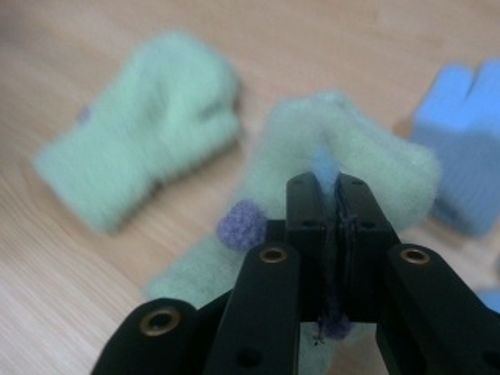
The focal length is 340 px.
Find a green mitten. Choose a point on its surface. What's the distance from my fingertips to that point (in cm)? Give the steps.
Where the fingertips would meet: at (316, 207), depth ≈ 11.2 cm
Green mitten: at (160, 122), depth ≈ 17.4 cm
Forward = object depth - fingertip depth = 17.4 - 11.2 = 6.2 cm
Right of the fingertips ≈ -7.5 cm
Down from the fingertips ≈ -4.0 cm
Straight-line distance = √(forward² + right² + down²) = √(6.2² + (-7.5)² + (-4.0)²) = 10.5 cm
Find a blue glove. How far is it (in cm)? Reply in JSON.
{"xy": [499, 125], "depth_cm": 18.5}
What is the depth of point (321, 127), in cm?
12.5
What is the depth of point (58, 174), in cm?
15.9
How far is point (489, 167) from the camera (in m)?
0.17
